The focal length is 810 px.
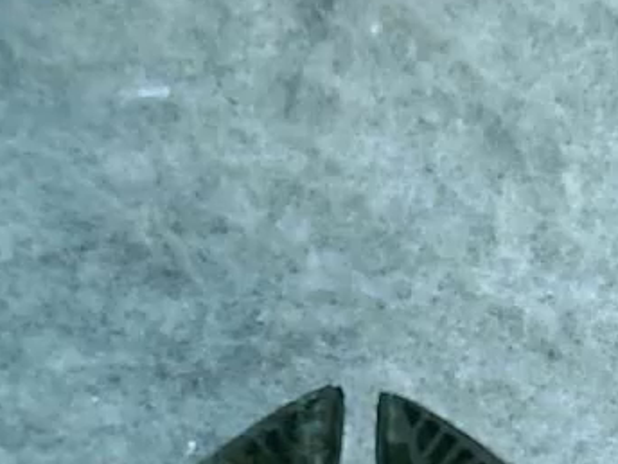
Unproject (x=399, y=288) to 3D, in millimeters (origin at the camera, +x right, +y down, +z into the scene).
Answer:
(15, 9, 131)

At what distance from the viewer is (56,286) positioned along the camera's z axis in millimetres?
129

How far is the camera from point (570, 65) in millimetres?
136

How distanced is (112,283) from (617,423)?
85mm

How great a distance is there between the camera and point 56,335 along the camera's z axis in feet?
0.420

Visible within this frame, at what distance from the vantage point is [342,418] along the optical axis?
116mm

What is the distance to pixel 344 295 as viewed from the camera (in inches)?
5.14

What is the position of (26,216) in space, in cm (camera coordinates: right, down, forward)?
(-4.2, -0.2, 13.0)

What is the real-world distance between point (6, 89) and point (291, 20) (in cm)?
4.5

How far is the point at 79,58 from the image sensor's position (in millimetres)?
134

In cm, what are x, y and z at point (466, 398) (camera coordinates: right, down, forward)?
(2.5, 2.7, 12.9)

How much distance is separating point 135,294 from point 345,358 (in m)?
0.034

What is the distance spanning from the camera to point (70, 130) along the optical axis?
132 mm

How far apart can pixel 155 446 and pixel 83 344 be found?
0.019 meters

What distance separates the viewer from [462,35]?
136 millimetres

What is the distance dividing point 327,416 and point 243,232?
0.113 feet

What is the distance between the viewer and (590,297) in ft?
0.432
